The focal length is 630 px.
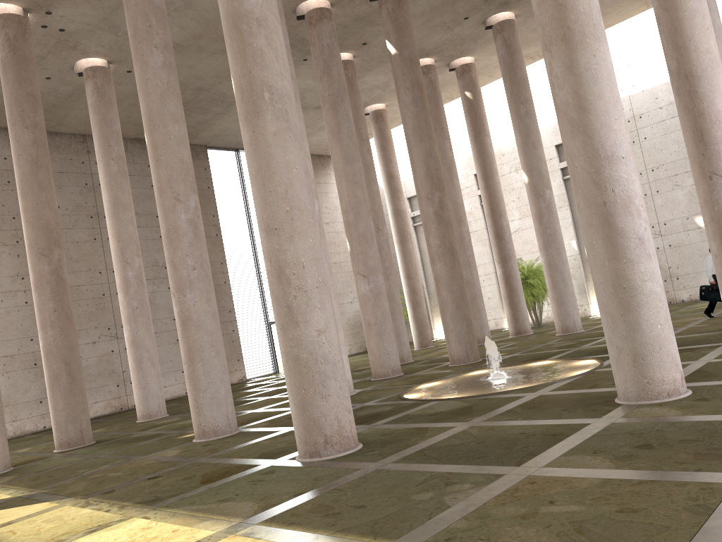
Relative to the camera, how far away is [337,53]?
681 inches

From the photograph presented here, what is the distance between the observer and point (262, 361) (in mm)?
27992

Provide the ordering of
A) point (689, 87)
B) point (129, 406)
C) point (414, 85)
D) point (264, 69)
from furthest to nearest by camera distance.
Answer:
point (129, 406) > point (414, 85) > point (689, 87) > point (264, 69)

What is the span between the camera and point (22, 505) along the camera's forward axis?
27.9 ft

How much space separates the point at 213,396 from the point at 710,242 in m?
9.06

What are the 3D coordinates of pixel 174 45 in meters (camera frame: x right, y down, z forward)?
(-5.45, -6.58, 18.27)

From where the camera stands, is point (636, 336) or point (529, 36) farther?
point (529, 36)

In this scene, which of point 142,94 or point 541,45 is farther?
point 142,94

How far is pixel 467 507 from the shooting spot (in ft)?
16.2

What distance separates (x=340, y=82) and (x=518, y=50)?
22.0 feet

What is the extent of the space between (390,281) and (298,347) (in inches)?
498

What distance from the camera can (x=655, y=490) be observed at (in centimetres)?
453

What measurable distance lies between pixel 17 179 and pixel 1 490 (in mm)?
7514

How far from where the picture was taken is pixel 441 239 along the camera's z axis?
16.4 m

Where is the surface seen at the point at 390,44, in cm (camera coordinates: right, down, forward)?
(80, -618, 1704)

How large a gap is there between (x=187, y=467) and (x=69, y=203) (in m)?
17.0

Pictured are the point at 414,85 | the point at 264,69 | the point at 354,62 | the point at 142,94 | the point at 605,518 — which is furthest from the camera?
the point at 354,62

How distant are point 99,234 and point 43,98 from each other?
538 cm

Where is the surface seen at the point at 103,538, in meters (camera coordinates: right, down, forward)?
(-2.50, 2.60, 6.09)

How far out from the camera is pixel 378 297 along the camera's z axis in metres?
16.7

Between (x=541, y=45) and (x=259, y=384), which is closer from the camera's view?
(x=541, y=45)

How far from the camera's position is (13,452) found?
51.8 feet

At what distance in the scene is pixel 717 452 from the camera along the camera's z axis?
5.13 meters
